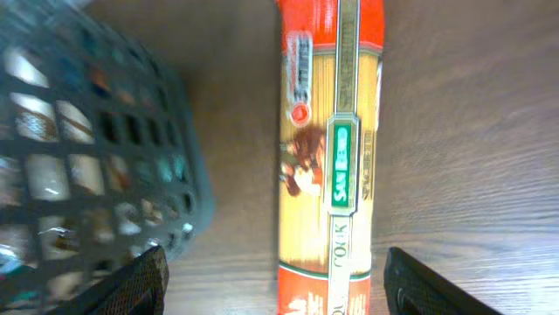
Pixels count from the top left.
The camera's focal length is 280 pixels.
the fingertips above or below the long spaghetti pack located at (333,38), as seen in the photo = below
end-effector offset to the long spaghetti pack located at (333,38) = right 4.2 cm, up 6.3 cm, forward 16.1 cm
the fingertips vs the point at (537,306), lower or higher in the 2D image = higher
